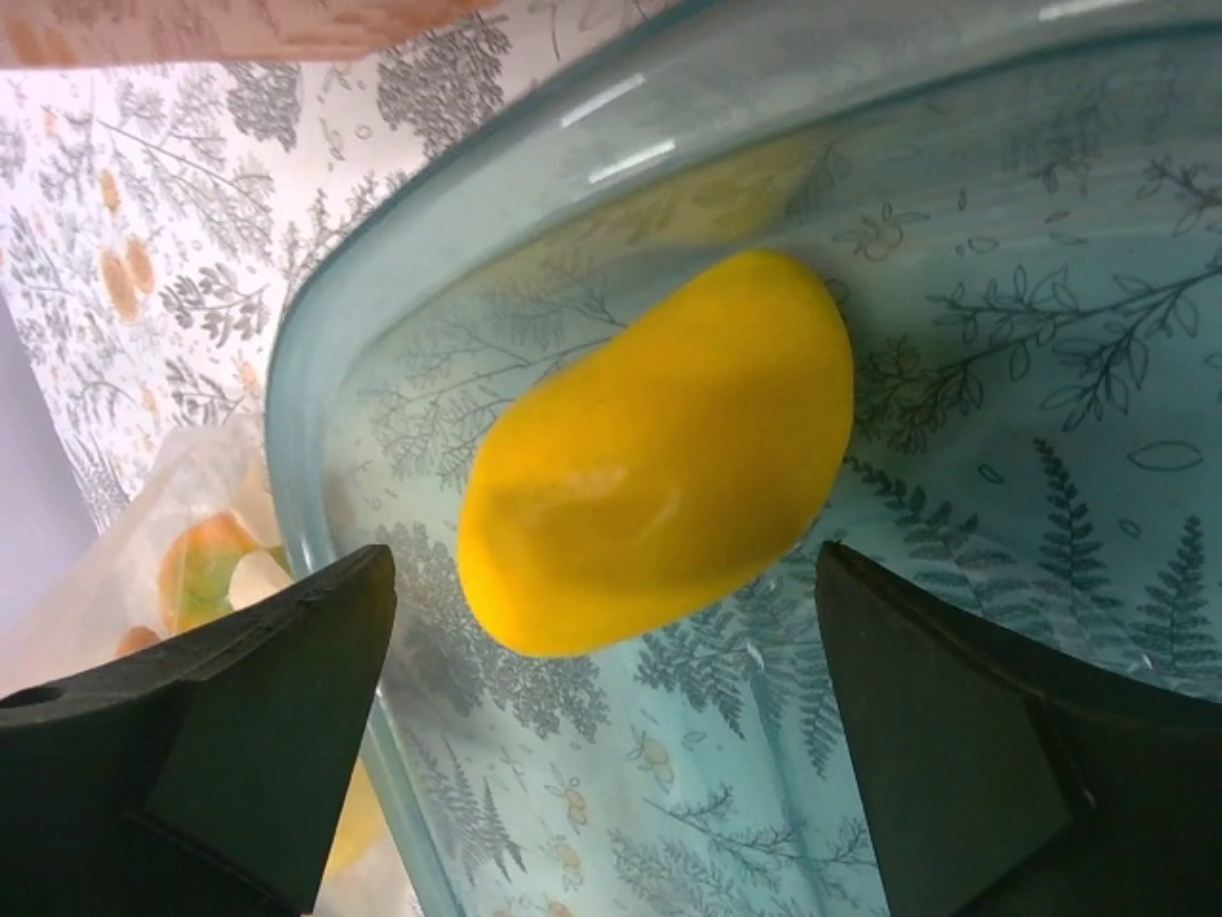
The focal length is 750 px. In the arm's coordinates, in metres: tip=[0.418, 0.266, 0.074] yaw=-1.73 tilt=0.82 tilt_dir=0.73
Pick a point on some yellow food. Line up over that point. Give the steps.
Yellow food: at (659, 469)
Spot straight below the gripper: (604, 563)
Offset right in the picture ≈ 0.011 m
Offset up in the picture ≈ 0.022 m
Picture right, in the arm's axes = (cos(yaw), sin(yaw)) = (cos(-1.73), sin(-1.73)) = (-0.159, -0.987)
Picture up, in the arm's axes = (-sin(yaw), cos(yaw)) = (0.987, -0.159)
Move = offset right × picture right + offset up × picture up = 0.011 × (-0.159, -0.987) + 0.022 × (0.987, -0.159) = (0.020, -0.014) m
New position = tip + move = (0.418, 0.266) + (0.020, -0.014) = (0.438, 0.252) m
Length of the move = √(0.020² + (-0.014)²) = 0.024 m
Lined up to begin with (within 0.02 m)? 0.024 ≥ 0.02, so no
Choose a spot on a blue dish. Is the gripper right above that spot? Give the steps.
Blue dish: at (995, 172)
Spot straight below the gripper: (604, 563)
Offset right in the picture ≈ 0.045 m
Offset up in the picture ≈ 0.072 m
Picture right, in the arm's axes = (cos(yaw), sin(yaw)) = (cos(-1.73), sin(-1.73)) = (-0.159, -0.987)
Picture up, in the arm's axes = (-sin(yaw), cos(yaw)) = (0.987, -0.159)
Move = offset right × picture right + offset up × picture up = 0.045 × (-0.159, -0.987) + 0.072 × (0.987, -0.159) = (0.064, -0.056) m
New position = tip + move = (0.418, 0.266) + (0.064, -0.056) = (0.482, 0.210) m
Length of the move = √(0.064² + (-0.056)²) = 0.085 m
Lined up (within 0.02 m)? 0.085 ≥ 0.02, so no
